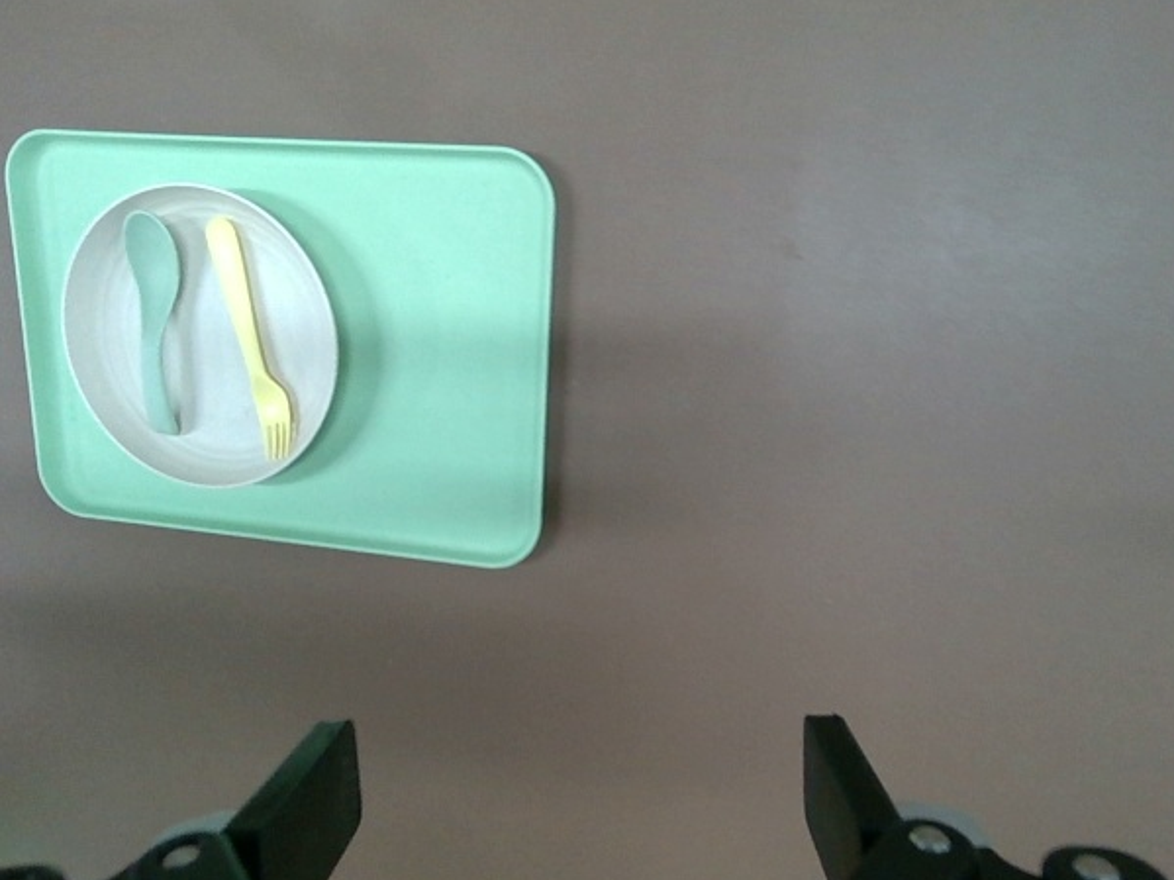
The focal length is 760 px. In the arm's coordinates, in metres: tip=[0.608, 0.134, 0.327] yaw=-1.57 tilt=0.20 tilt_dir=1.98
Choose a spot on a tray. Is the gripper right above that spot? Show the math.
Tray: pixel (424, 236)
Where the gripper would land: (704, 449)
Offset right in the picture ≈ -0.177 m
Offset up in the picture ≈ 0.134 m
Picture right, in the arm's axes = (cos(yaw), sin(yaw)) = (cos(-1.57), sin(-1.57)) = (0.001, -1.000)
Picture up, in the arm's axes = (-sin(yaw), cos(yaw)) = (1.000, 0.001)
Move = offset right × picture right + offset up × picture up = -0.177 × (0.001, -1.000) + 0.134 × (1.000, 0.001) = (0.134, 0.177) m
Goal = tip + move = (0.608, 0.134) + (0.134, 0.177) = (0.742, 0.311) m
Length of the move = √(0.134² + 0.177²) = 0.222 m
Lined up (within 0.02 m)? 0.222 ≥ 0.02, so no
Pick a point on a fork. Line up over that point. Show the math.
Fork: pixel (271, 400)
Where the gripper would land: (704, 449)
Offset right in the picture ≈ -0.289 m
Offset up in the picture ≈ 0.029 m
Picture right, in the arm's axes = (cos(yaw), sin(yaw)) = (cos(-1.57), sin(-1.57)) = (0.001, -1.000)
Picture up, in the arm's axes = (-sin(yaw), cos(yaw)) = (1.000, 0.001)
Move = offset right × picture right + offset up × picture up = -0.289 × (0.001, -1.000) + 0.029 × (1.000, 0.001) = (0.029, 0.289) m
Goal = tip + move = (0.608, 0.134) + (0.029, 0.289) = (0.637, 0.423) m
Length of the move = √(0.029² + 0.289²) = 0.290 m
Lined up to begin with (within 0.02 m)? 0.290 ≥ 0.02, so no
